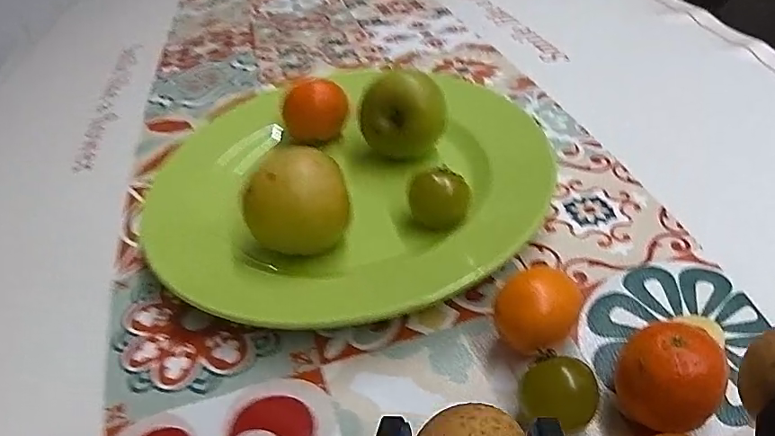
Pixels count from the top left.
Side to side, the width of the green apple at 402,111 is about 1.8 in.
